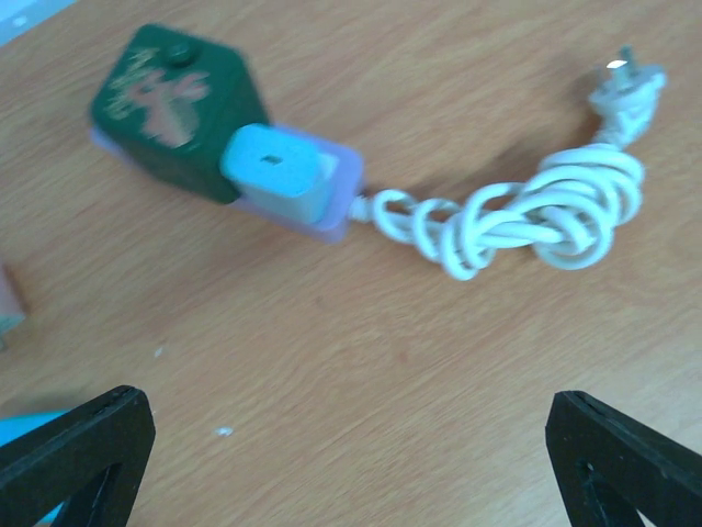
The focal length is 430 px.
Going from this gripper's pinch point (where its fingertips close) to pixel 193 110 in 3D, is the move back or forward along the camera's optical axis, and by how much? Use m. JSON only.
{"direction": "forward", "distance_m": 0.082}

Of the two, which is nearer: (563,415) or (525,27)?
(563,415)

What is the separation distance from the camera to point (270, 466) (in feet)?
0.78

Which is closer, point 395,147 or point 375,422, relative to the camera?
point 375,422

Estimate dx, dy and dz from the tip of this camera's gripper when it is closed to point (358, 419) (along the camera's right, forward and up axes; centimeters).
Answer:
(0.5, 14.4, -5.5)

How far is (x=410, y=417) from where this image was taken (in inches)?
9.35

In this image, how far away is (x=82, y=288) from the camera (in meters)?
0.27

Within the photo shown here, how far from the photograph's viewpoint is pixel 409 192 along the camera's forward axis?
0.26 m

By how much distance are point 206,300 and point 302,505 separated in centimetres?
12.8

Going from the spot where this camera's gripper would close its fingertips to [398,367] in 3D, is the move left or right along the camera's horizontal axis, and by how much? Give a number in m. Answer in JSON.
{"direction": "right", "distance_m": 0.028}

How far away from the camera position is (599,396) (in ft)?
0.76

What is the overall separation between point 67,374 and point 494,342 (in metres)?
0.25

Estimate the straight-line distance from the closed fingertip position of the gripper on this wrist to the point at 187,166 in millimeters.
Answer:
135

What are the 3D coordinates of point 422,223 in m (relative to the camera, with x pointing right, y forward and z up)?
(0.039, 0.223, 0.019)

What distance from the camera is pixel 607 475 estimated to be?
7.3 cm

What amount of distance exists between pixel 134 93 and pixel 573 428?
19.6cm

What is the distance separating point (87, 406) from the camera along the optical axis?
0.267 ft

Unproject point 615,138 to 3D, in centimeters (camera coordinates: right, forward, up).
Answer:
(14.7, 23.4, 6.7)

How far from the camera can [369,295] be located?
25.0 cm

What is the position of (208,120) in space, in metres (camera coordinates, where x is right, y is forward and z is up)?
(-0.057, 0.177, 0.058)

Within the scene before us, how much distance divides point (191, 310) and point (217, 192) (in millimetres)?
84

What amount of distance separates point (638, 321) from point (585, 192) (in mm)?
84

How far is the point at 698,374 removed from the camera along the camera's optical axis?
23.0 cm

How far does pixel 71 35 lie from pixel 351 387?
0.999ft

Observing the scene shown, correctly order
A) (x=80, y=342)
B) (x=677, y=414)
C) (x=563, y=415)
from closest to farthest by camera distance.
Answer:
(x=563, y=415) → (x=677, y=414) → (x=80, y=342)

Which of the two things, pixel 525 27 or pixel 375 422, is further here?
pixel 525 27

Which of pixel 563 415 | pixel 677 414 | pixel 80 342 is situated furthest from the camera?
pixel 80 342
